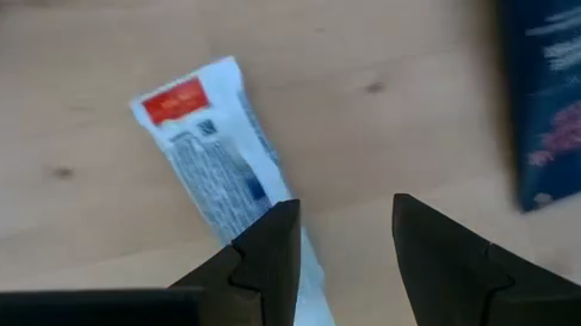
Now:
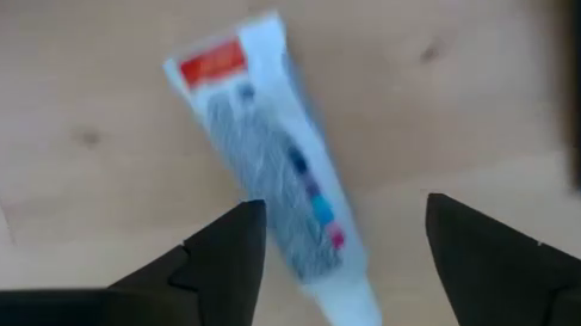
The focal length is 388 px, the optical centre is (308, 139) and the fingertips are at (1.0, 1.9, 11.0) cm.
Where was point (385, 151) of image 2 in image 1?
[339, 174]
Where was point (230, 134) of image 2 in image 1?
[193, 164]
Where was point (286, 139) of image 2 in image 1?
[245, 167]
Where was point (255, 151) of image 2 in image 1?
[216, 179]
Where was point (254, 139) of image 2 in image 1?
[216, 168]
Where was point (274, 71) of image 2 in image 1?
[233, 105]
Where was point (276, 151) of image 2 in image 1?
[235, 179]
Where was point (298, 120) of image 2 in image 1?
[255, 149]
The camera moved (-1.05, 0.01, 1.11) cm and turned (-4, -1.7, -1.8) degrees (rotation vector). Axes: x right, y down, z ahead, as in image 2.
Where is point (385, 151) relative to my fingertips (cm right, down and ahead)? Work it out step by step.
In image 1: (339, 174)
Lens distortion: small
With the camera's turn undone = (339, 174) rotated by (4, 1.7, 1.8) degrees = (350, 148)
Disparity in x = 350 − 385 = -35 px
Pixels from centre = 350 − 308 = 42 px
Depth = (focal length × move right − pixels from centre × move ahead) ÷ disparity = (388 × (-1.05) − 42 × 1.11) ÷ (-35) = (-407.4 − 46.62) ÷ (-35) = -454.02 ÷ (-35) = 13.0 cm
Right of the camera = (x − centre x) × depth ÷ focal length = (385 − 308) × 13.0 ÷ 388 = 2.6 cm
Down from the camera = (y − centre y) × depth ÷ focal length = (151 − 139) × 13.0 ÷ 388 = 0.4 cm
Offset = (right, down, depth) − fingertips = (2.6, 0.4, 13.0) − (1.0, 1.9, 11.0) = (1.6, -1.5, 2.0) cm
Between the fingers? no
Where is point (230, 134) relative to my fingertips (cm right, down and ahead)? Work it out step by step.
In image 1: (193, 164)
Lens distortion: small
With the camera's turn undone = (193, 164) rotated by (4, 1.7, 1.8) degrees = (205, 133)
Disparity in x = 205 − 230 = -25 px
Pixels from centre = 205 − 308 = -103 px
Depth = (focal length × move right − pixels from centre × move ahead) ÷ disparity = (388 × (-1.05) − (-103) × 1.11) ÷ (-25) = (-407.4 − (-114.33)) ÷ (-25) = -293.07 ÷ (-25) = 11.7 cm
Right of the camera = (x − centre x) × depth ÷ focal length = (230 − 308) × 11.7 ÷ 388 = -2.4 cm
Down from the camera = (y − centre y) × depth ÷ focal length = (134 − 139) × 11.7 ÷ 388 = -0.2 cm
Offset = (right, down, depth) − fingertips = (-2.4, -0.2, 11.7) − (1.0, 1.9, 11.0) = (-3.4, -2.1, 0.7) cm
Between the fingers? maybe
